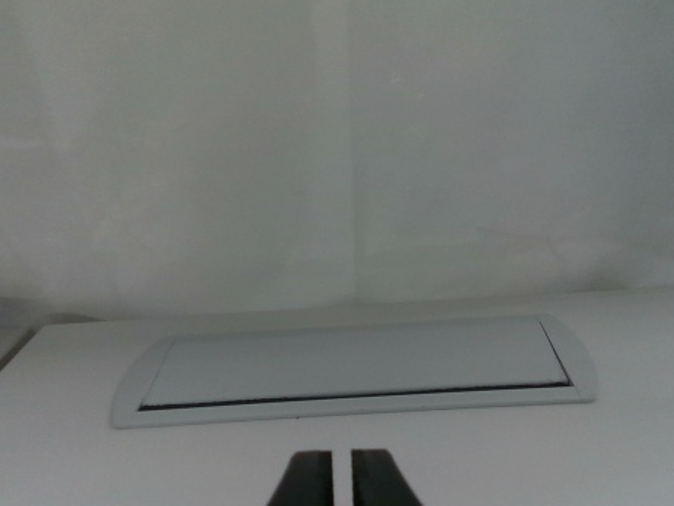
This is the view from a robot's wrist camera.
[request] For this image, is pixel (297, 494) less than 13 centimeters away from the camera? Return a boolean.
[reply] true
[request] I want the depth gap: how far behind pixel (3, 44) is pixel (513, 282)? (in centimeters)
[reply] Close to 7.8 centimeters.
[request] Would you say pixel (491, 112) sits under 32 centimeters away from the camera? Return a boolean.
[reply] false
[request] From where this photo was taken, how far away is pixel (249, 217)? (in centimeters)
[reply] Depth: 56.6 centimeters.
